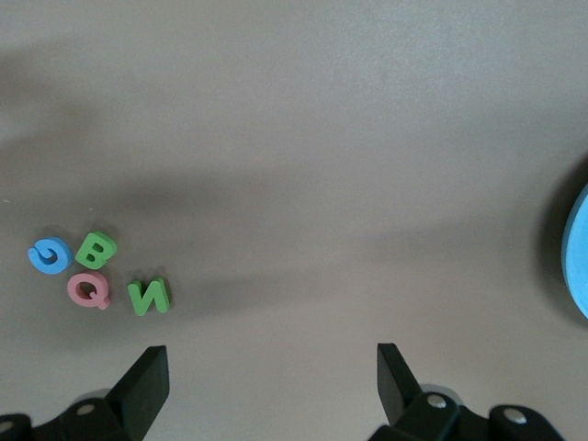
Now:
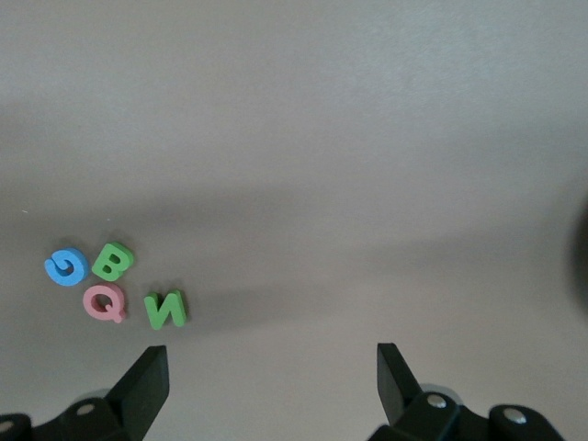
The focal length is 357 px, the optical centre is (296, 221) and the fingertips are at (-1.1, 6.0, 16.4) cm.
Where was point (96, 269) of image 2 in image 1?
[80, 258]
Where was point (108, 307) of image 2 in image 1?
[93, 294]
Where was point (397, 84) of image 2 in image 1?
[373, 79]
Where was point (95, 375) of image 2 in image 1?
[81, 359]
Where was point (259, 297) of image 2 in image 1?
[246, 283]
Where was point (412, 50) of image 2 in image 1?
[388, 45]
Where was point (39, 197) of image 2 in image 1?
[21, 187]
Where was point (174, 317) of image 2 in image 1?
[158, 303]
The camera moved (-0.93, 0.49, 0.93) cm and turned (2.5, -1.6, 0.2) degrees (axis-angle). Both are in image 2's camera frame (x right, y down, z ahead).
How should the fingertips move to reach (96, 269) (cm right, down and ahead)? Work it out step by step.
Match in image 1: (80, 258)
Lens distortion: small
With the camera's turn undone = (80, 258) rotated by (-2.5, 1.6, -0.2) degrees = (92, 274)
Parallax in y = 274 - 269 = 5 px, too small to triangulate
Estimated depth ≈ 29.5 cm
Right of the camera = (x - centre x) × depth / focal length = (96 - 296) × 29.5 / 357 = -16.5 cm
Down from the camera = (y - centre y) × depth / focal length = (269 - 221) × 29.5 / 357 = 4.0 cm
From the fingertips = (right, down, depth) - fingertips = (-16.5, 4.0, 29.5) - (-1.1, 6.0, 16.4) = (-15.4, -2.0, 13.1) cm
Between the fingers? no
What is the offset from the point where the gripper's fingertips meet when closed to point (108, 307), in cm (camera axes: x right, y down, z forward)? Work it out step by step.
Match in image 1: (93, 294)
Lens distortion: small
With the camera's turn undone = (93, 294) rotated by (-2.5, 1.6, -0.2) degrees = (104, 310)
Parallax in x = 104 - 108 = -4 px, too small to triangulate
Estimated depth ≈ 30.3 cm
Right of the camera = (x - centre x) × depth / focal length = (108 - 296) × 30.3 / 357 = -16.0 cm
Down from the camera = (y - centre y) × depth / focal length = (307 - 221) × 30.3 / 357 = 7.3 cm
From the fingertips = (right, down, depth) - fingertips = (-16.0, 7.3, 30.3) - (-1.1, 6.0, 16.4) = (-14.9, 1.3, 13.9) cm
Between the fingers? no
